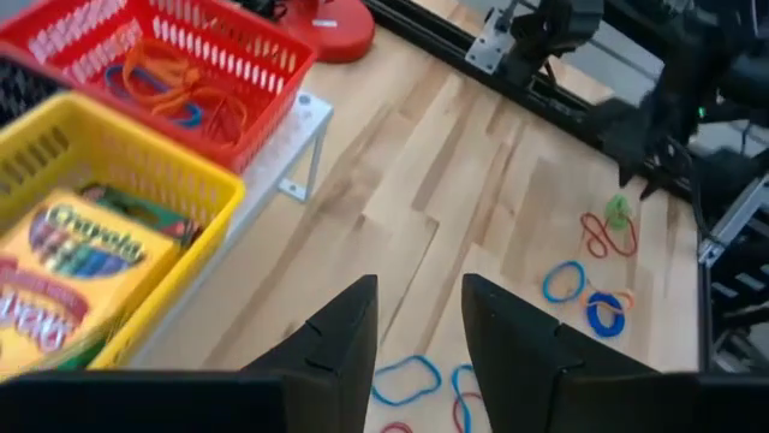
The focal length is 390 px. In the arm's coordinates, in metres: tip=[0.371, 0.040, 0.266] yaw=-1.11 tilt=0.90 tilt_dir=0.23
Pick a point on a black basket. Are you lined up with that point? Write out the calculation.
Black basket: pixel (28, 88)
Where the gripper would land if it went straight down: (315, 394)
Offset right in the picture ≈ -0.194 m
Offset up in the picture ≈ 0.138 m
Picture right, in the arm's axes = (cos(yaw), sin(yaw)) = (cos(-1.11), sin(-1.11)) = (0.445, -0.896)
Picture up, in the arm's axes = (-sin(yaw), cos(yaw)) = (0.896, 0.445)
Move = offset right × picture right + offset up × picture up = -0.194 × (0.445, -0.896) + 0.138 × (0.896, 0.445) = (0.037, 0.235) m
New position = tip + move = (0.371, 0.040) + (0.037, 0.235) = (0.408, 0.275) m
Length of the move = √(0.037² + 0.235²) = 0.238 m
Lined up (within 0.02 m)? 0.238 ≥ 0.02, so no
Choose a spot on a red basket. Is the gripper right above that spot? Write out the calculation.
Red basket: pixel (249, 59)
Where the gripper would land if it went straight down: (315, 394)
Offset right in the picture ≈ -0.086 m
Offset up in the picture ≈ 0.211 m
Picture right, in the arm's axes = (cos(yaw), sin(yaw)) = (cos(-1.11), sin(-1.11)) = (0.445, -0.896)
Picture up, in the arm's axes = (-sin(yaw), cos(yaw)) = (0.896, 0.445)
Move = offset right × picture right + offset up × picture up = -0.086 × (0.445, -0.896) + 0.211 × (0.896, 0.445) = (0.151, 0.171) m
New position = tip + move = (0.371, 0.040) + (0.151, 0.171) = (0.522, 0.211) m
Length of the move = √(0.151² + 0.171²) = 0.228 m
Lined up (within 0.02 m)? 0.228 ≥ 0.02, so no
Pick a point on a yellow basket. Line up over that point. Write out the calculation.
Yellow basket: pixel (73, 144)
Where the gripper would land if it went straight down: (315, 394)
Offset right in the picture ≈ -0.164 m
Offset up in the picture ≈ 0.108 m
Picture right, in the arm's axes = (cos(yaw), sin(yaw)) = (cos(-1.11), sin(-1.11)) = (0.445, -0.896)
Picture up, in the arm's axes = (-sin(yaw), cos(yaw)) = (0.896, 0.445)
Move = offset right × picture right + offset up × picture up = -0.164 × (0.445, -0.896) + 0.108 × (0.896, 0.445) = (0.024, 0.195) m
New position = tip + move = (0.371, 0.040) + (0.024, 0.195) = (0.395, 0.235) m
Length of the move = √(0.024² + 0.195²) = 0.196 m
Lined up already (within 0.02 m)? 0.196 ≥ 0.02, so no
